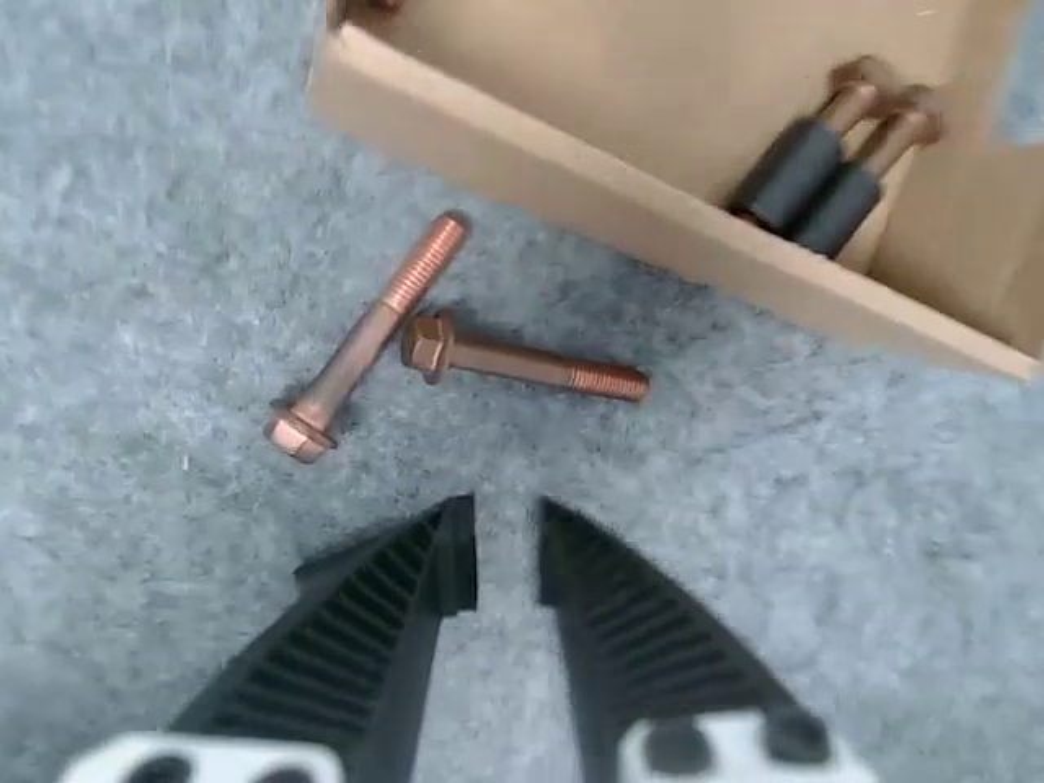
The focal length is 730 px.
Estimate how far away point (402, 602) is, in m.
0.105
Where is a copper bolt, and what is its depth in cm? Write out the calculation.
Position in the image: (299, 428)
Endpoints: (285, 453), (465, 237)
Apparent size = √((465 − 285)² + (453 − 237)²) = 281 px
Actual size ≈ 7.4 cm
Depth = focal length × actual size / apparent size = 730 × 7.4 / 281 = 19.2 cm
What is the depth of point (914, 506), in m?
0.277
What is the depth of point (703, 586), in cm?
25.4
